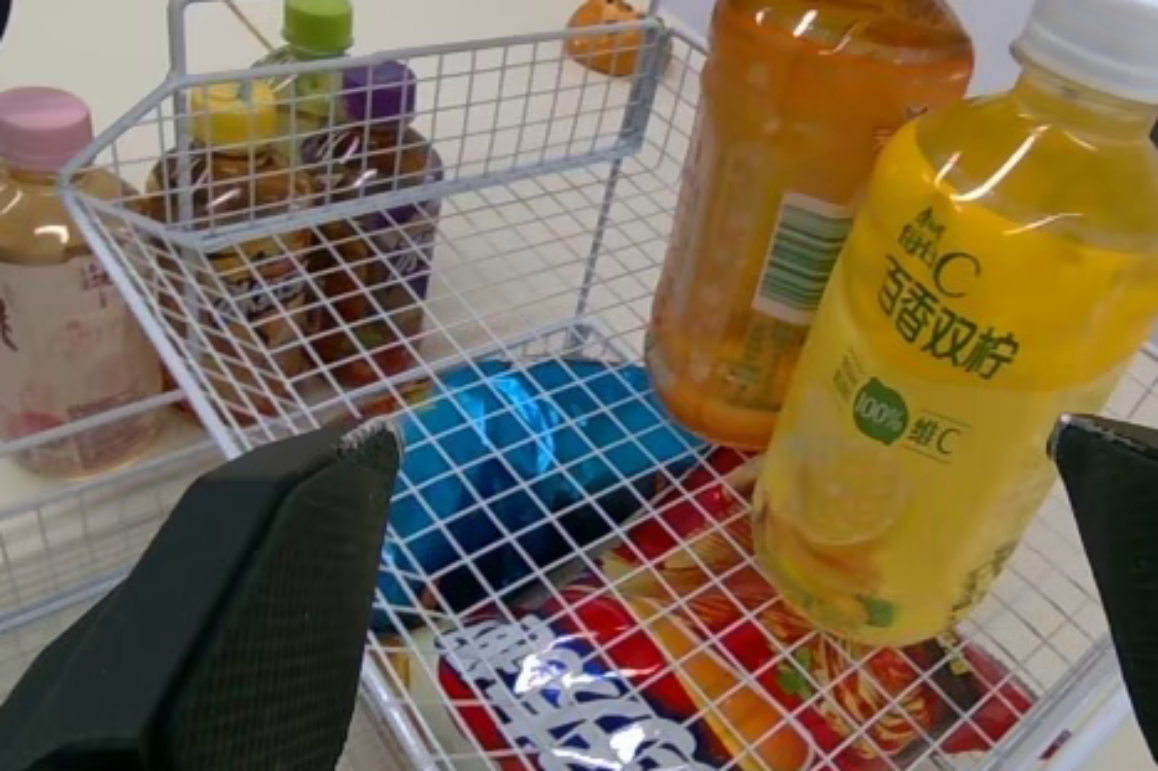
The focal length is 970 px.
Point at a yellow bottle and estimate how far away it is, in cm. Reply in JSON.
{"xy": [1020, 246], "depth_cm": 17.2}
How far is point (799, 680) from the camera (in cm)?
32.8
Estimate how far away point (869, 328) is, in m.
0.201
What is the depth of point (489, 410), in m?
0.358
